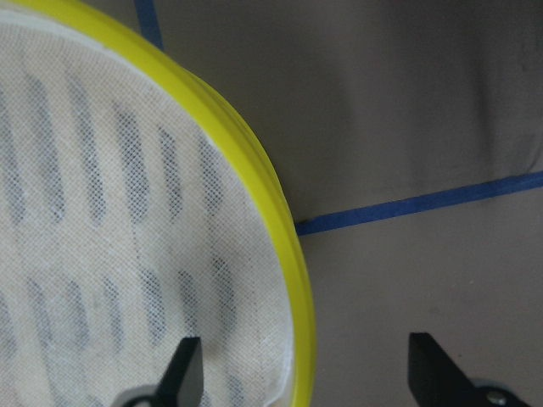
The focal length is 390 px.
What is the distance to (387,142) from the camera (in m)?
0.23

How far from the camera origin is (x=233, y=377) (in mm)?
146

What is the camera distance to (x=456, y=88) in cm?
22.8

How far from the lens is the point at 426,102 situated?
8.98 inches

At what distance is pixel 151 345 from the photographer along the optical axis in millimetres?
145

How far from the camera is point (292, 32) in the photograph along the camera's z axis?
0.708ft

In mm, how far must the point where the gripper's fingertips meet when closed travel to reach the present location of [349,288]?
94

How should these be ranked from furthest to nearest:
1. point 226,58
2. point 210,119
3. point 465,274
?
1. point 465,274
2. point 226,58
3. point 210,119

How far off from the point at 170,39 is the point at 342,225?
144mm

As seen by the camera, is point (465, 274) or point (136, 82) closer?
point (136, 82)

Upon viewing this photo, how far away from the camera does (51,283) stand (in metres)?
0.14

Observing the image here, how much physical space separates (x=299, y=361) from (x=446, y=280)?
0.558 feet

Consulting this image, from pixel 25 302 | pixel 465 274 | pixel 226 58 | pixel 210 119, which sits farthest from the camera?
pixel 465 274

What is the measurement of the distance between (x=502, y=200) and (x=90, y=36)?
241mm

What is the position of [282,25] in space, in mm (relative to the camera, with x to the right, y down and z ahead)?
(3, -97, 215)

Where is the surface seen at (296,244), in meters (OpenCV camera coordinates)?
(0.005, 0.012, 0.106)

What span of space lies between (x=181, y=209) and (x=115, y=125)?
35 millimetres

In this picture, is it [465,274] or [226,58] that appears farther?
[465,274]

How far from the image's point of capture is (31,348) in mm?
146

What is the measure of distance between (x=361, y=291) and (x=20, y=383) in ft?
0.60

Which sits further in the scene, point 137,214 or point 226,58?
point 226,58

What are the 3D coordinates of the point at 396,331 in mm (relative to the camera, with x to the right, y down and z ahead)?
(78, 85, 255)

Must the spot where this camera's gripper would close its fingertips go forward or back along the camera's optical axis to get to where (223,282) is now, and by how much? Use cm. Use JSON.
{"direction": "back", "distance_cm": 2.1}

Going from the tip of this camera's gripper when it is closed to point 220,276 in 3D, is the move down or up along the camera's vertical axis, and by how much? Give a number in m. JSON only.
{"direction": "up", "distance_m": 0.033}

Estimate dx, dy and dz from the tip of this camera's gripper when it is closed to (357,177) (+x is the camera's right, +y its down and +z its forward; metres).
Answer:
(0.037, -0.074, 0.074)

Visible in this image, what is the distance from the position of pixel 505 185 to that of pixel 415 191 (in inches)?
2.25

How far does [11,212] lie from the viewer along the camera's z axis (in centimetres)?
13.4
